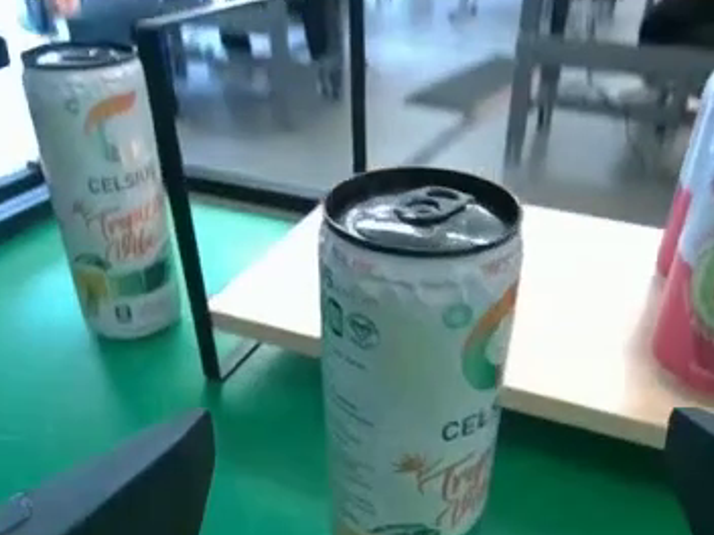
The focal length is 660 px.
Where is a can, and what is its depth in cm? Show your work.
Pixel: (418, 394)
Endpoints: (323, 394), (497, 394)
Apparent size = 497 − 323 = 174 px
True size ≈ 5.1 cm
Distance from the camera = focal length × true size ÷ apparent size = 660 × 5.1 ÷ 174 = 19.3 cm
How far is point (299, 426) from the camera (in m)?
0.346
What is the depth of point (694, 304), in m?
0.269
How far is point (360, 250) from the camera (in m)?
0.164
